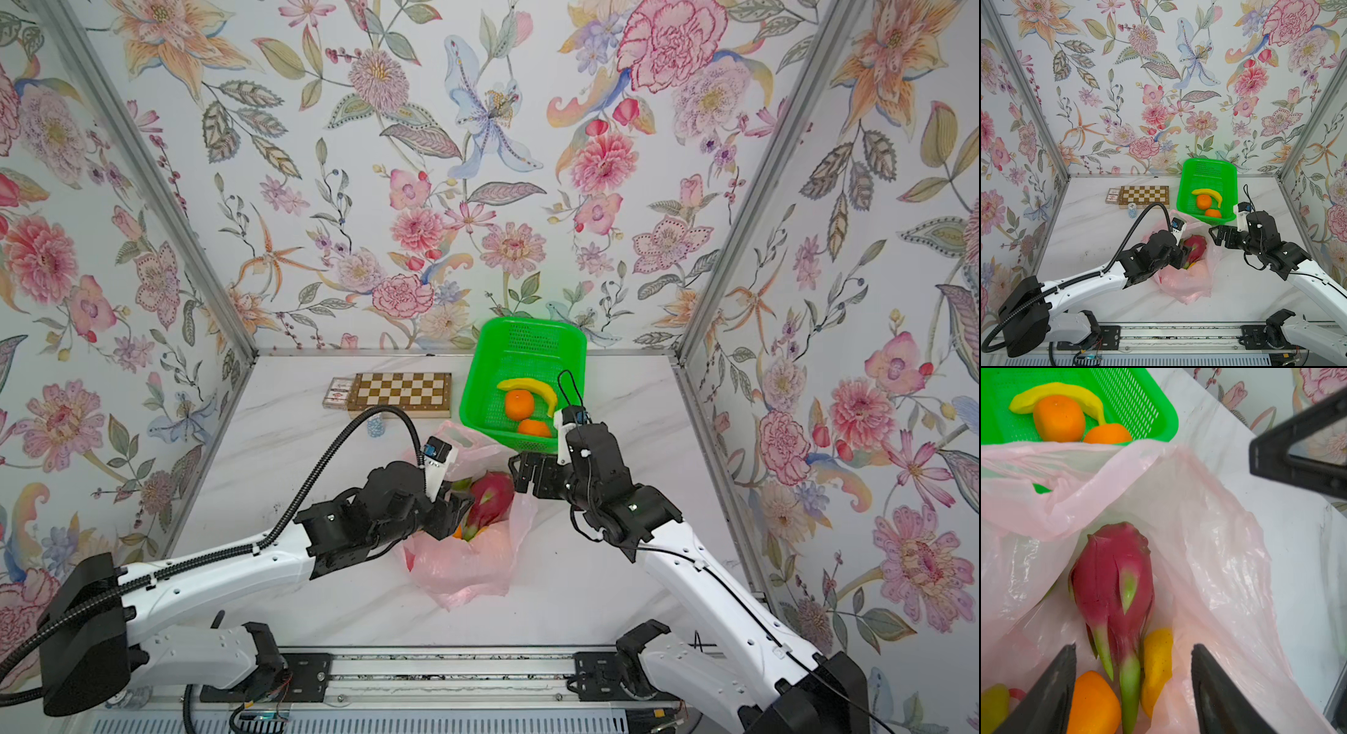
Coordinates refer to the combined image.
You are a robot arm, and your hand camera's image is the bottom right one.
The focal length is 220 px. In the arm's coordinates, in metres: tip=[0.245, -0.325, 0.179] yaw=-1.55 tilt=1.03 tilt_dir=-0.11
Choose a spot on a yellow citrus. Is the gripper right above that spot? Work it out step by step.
Yellow citrus: pixel (1157, 665)
Going straight down, the gripper lands at: (1104, 668)
Error right in the picture ≈ 0.044 m
Error up in the picture ≈ 0.002 m
Picture right, in the arm's axes = (cos(yaw), sin(yaw)) = (cos(-1.55), sin(-1.55)) = (0.021, -1.000)
Picture up, in the arm's axes = (-sin(yaw), cos(yaw)) = (1.000, 0.021)
Move = error right · picture right + error up · picture up = 0.044 · (0.021, -1.000) + 0.002 · (1.000, 0.021) = (0.003, -0.044) m
Goal = tip + move = (0.245, -0.325) + (0.003, -0.044) = (0.248, -0.369) m
Distance to move = √(0.003² + (-0.044)²) = 0.044 m
Lined up (within 0.02 m)? 0.044 ≥ 0.02, so no
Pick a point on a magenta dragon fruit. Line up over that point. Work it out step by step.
Magenta dragon fruit: pixel (1112, 581)
Going straight down, the gripper lands at: (1104, 668)
Error right in the picture ≈ 0.000 m
Error up in the picture ≈ 0.064 m
Picture right, in the arm's axes = (cos(yaw), sin(yaw)) = (cos(-1.55), sin(-1.55)) = (0.021, -1.000)
Picture up, in the arm's axes = (-sin(yaw), cos(yaw)) = (1.000, 0.021)
Move = error right · picture right + error up · picture up = 0.000 · (0.021, -1.000) + 0.064 · (1.000, 0.021) = (0.064, 0.001) m
Goal = tip + move = (0.245, -0.325) + (0.064, 0.001) = (0.309, -0.324) m
Distance to move = √(0.064² + 0.001²) = 0.064 m
Lined up before the move (within 0.02 m)? 0.064 ≥ 0.02, so no
